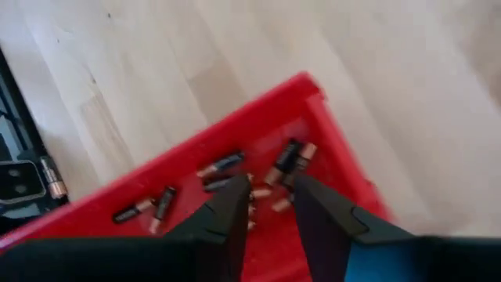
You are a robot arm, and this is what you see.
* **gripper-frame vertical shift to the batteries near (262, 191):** 74 mm down.
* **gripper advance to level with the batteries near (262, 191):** 114 mm.
